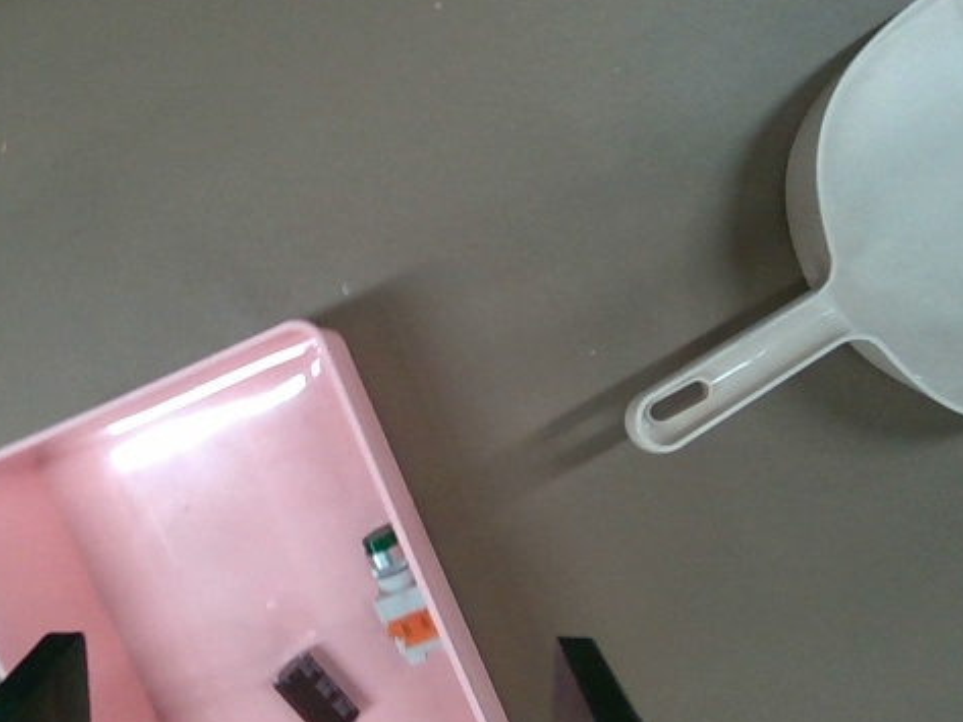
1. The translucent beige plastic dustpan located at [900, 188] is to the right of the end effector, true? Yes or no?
Yes
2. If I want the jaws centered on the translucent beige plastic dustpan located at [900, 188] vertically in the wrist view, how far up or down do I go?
14.6 cm up
